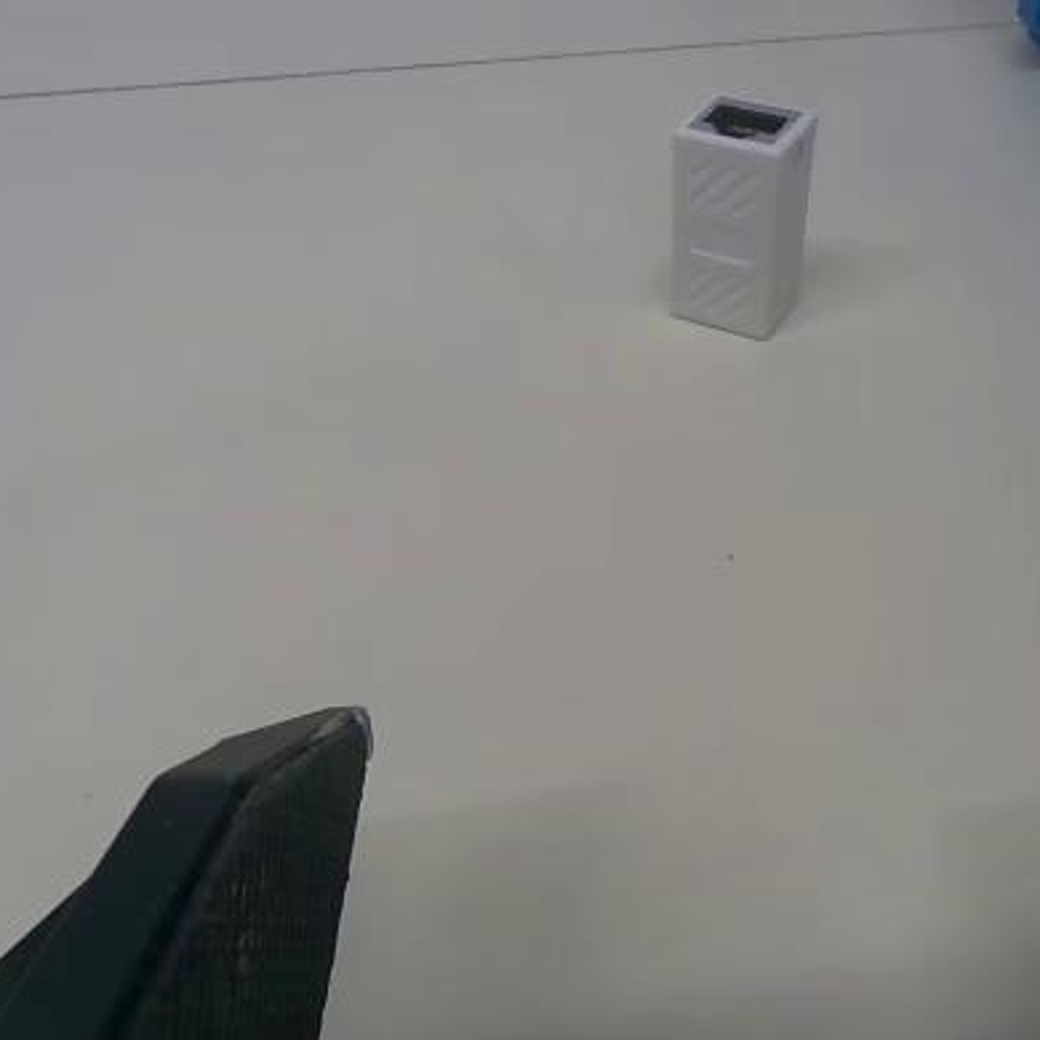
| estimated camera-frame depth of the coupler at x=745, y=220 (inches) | 7.3 |
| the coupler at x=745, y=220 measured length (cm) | 4.0 |
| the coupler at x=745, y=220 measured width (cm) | 2.5 |
